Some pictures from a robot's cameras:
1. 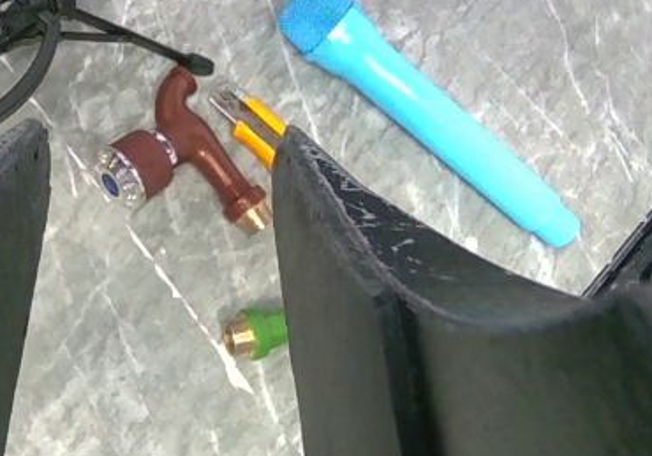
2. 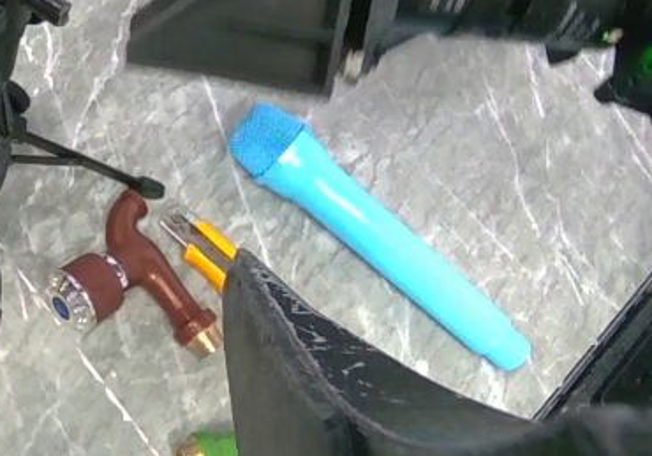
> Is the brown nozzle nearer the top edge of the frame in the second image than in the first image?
no
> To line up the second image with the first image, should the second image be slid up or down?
up
